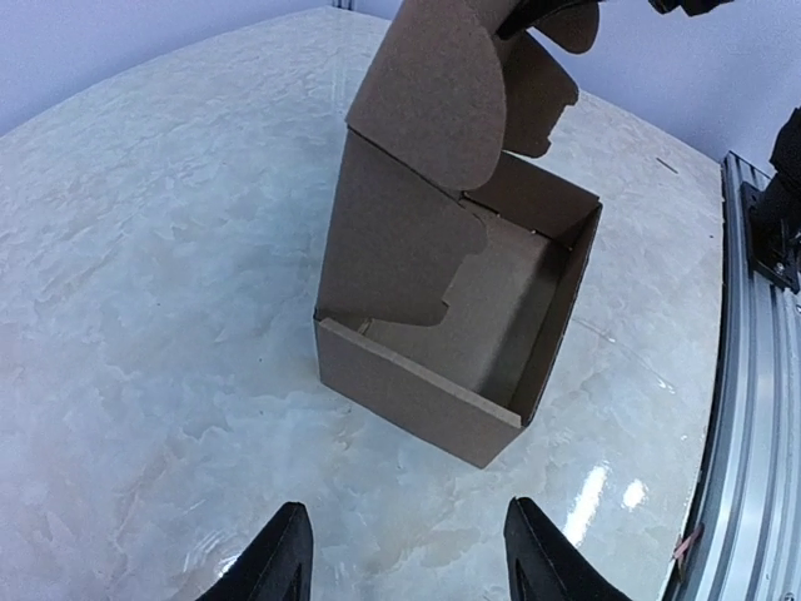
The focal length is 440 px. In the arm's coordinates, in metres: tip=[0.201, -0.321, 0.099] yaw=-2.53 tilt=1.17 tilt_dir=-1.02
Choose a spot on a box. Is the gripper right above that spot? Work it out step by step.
Box: pixel (457, 251)
Where the gripper would land: (377, 565)
Offset right in the picture ≈ 0.017 m
Offset up in the picture ≈ 0.083 m
Picture right, in the arm's axes = (cos(yaw), sin(yaw)) = (cos(-2.53), sin(-2.53)) = (-0.819, -0.574)
Picture up, in the arm's axes = (-sin(yaw), cos(yaw)) = (0.574, -0.819)
Move = offset right × picture right + offset up × picture up = 0.017 × (-0.819, -0.574) + 0.083 × (0.574, -0.819) = (0.034, -0.078) m
Goal = tip + move = (0.201, -0.321) + (0.034, -0.078) = (0.235, -0.399) m
Length of the move = √(0.034² + (-0.078)²) = 0.085 m
Lined up (within 0.02 m)? 0.085 ≥ 0.02, so no
